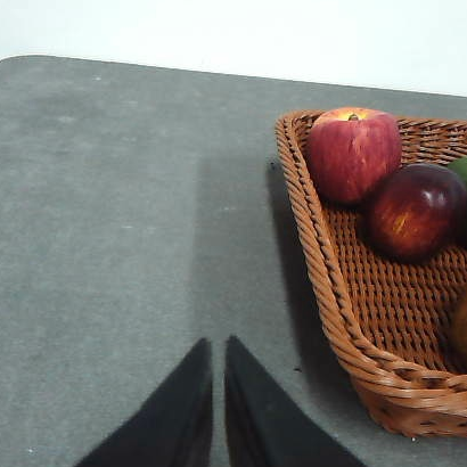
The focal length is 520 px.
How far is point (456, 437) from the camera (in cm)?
24.3
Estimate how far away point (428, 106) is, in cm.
66.8
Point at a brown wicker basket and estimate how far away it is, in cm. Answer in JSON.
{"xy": [384, 310], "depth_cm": 30.3}
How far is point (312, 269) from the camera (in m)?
0.25
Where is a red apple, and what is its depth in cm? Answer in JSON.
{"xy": [353, 142], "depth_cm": 36.1}
